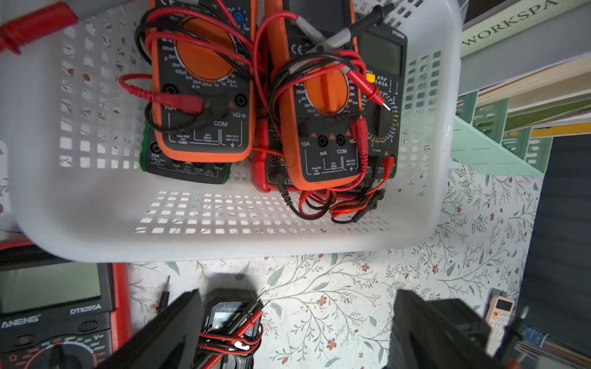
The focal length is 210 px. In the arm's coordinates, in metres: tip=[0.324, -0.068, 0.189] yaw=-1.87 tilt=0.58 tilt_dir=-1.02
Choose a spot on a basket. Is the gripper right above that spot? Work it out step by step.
Basket: pixel (224, 246)
Spot straight below the gripper: (259, 250)
Offset right in the picture ≈ -0.025 m
Offset up in the picture ≈ 0.007 m
Picture right, in the arm's axes = (cos(yaw), sin(yaw)) = (cos(-1.87), sin(-1.87)) = (-0.295, -0.956)
Picture up, in the arm's axes = (-sin(yaw), cos(yaw)) = (0.956, -0.295)
Move = offset right × picture right + offset up × picture up = -0.025 × (-0.295, -0.956) + 0.007 × (0.956, -0.295) = (0.014, 0.022) m
Target = tip + move = (0.324, -0.068) + (0.014, 0.022) = (0.338, -0.046) m
Distance to move = √(0.014² + 0.022²) = 0.026 m
Lined up (within 0.02 m)? 0.026 ≥ 0.02, so no
